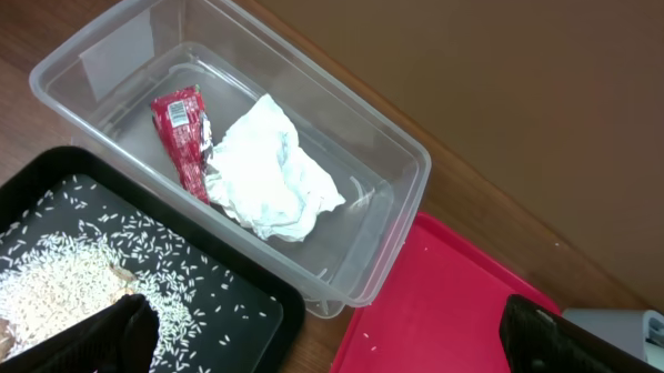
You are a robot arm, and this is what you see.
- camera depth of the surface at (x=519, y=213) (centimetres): 55.9
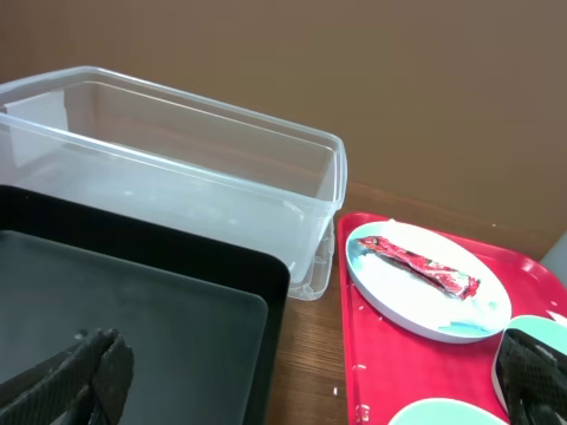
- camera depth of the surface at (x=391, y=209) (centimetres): 56.7
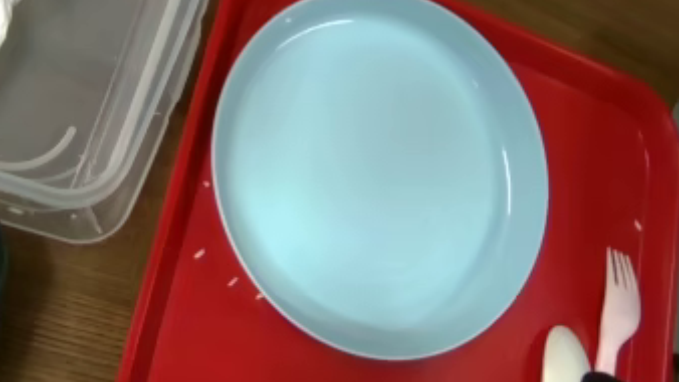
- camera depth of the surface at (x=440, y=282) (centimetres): 34.9
